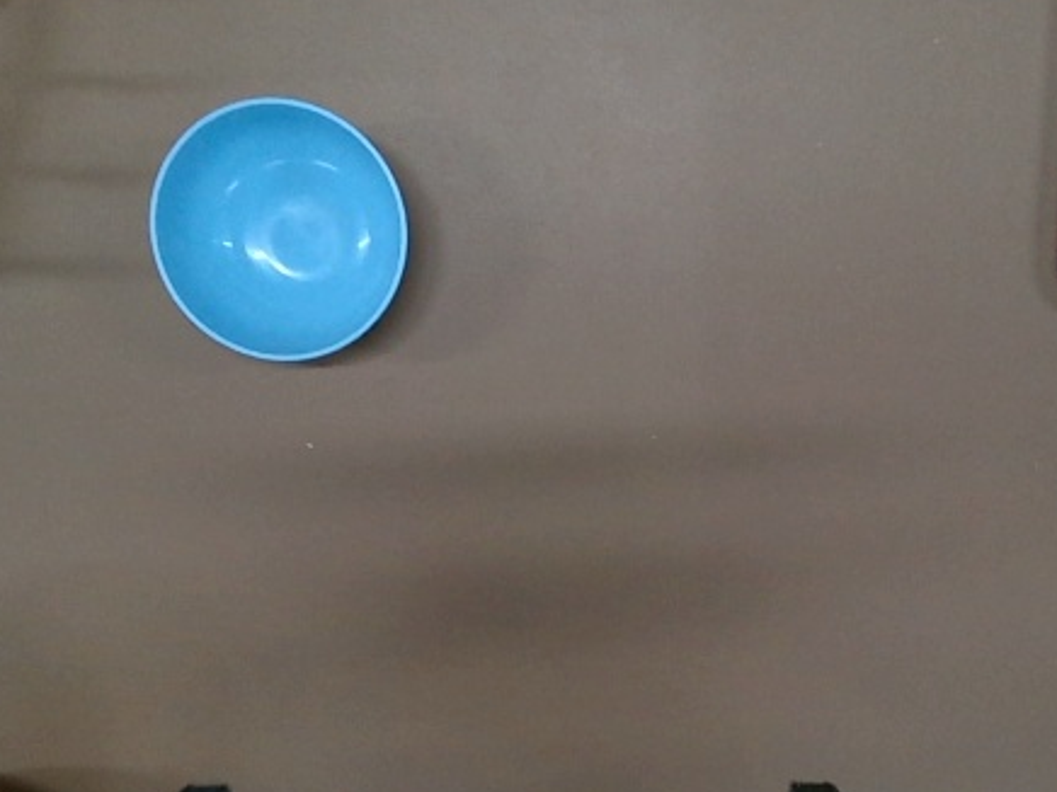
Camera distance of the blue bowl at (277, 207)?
51.8 cm
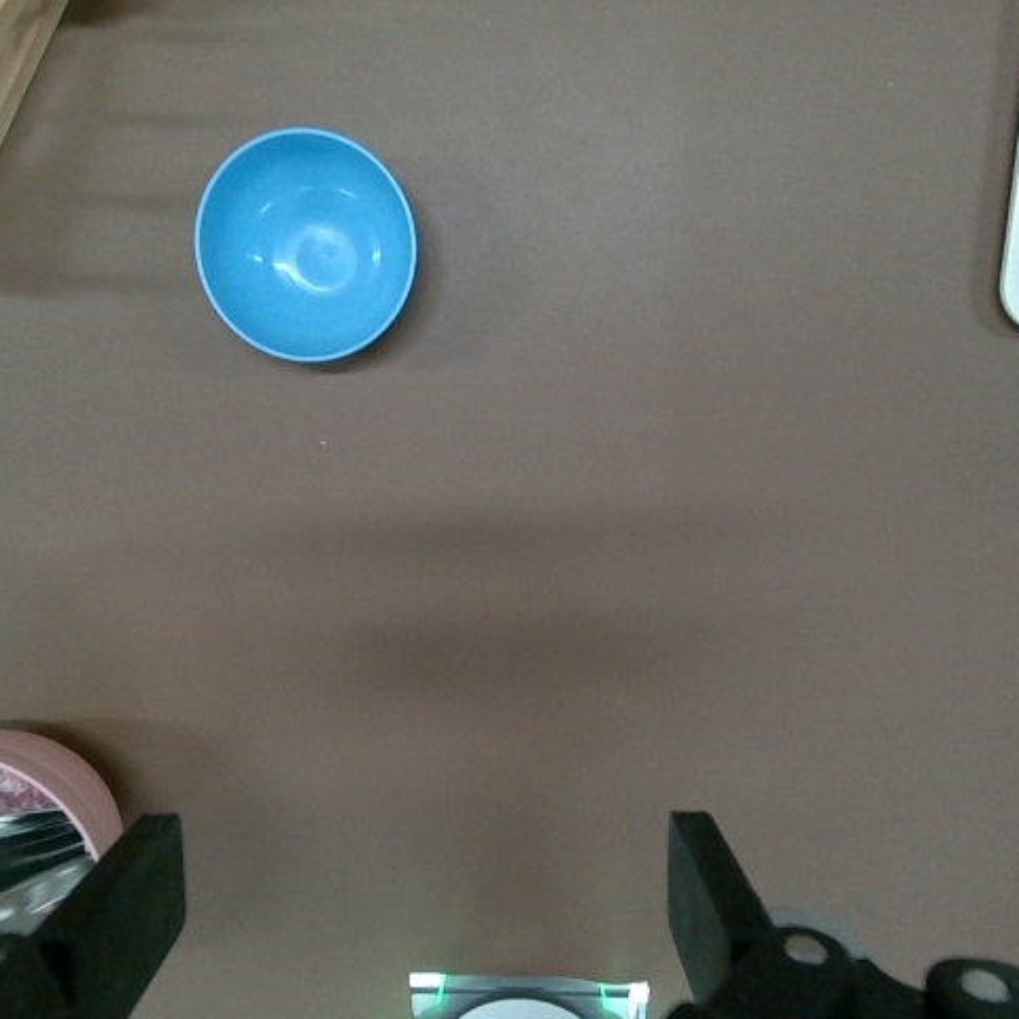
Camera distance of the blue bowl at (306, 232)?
52.2 cm
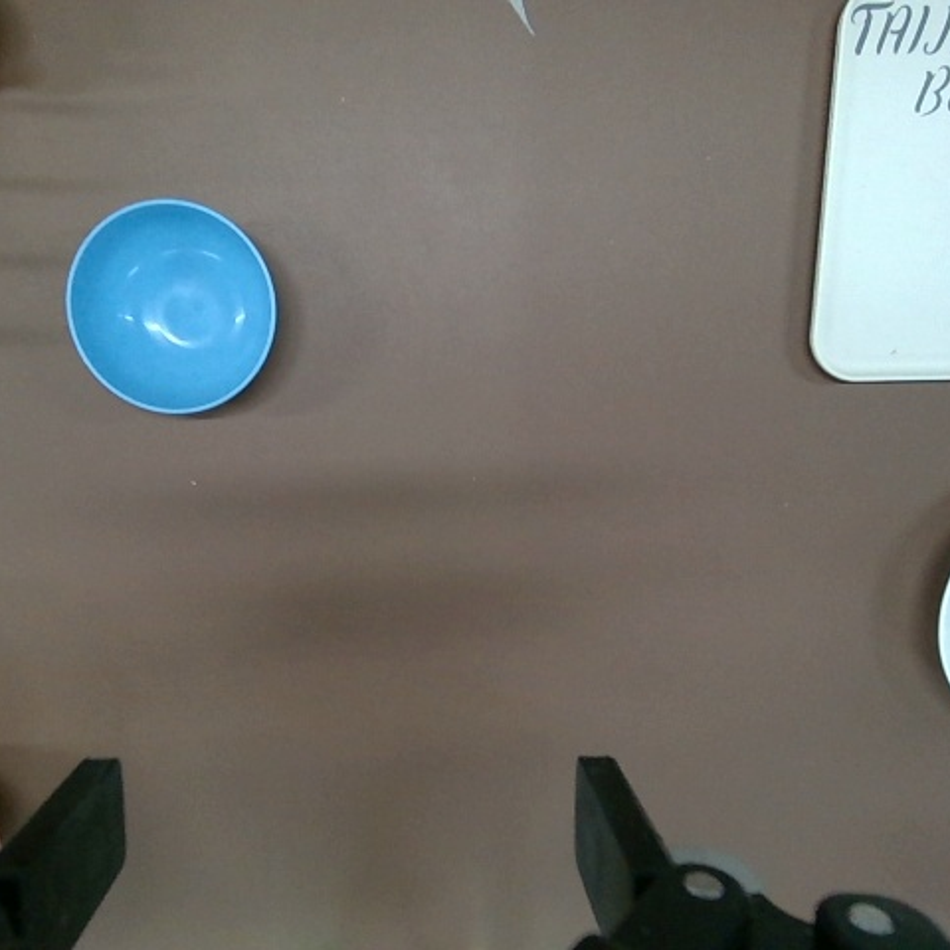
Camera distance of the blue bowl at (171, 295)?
52.1 cm
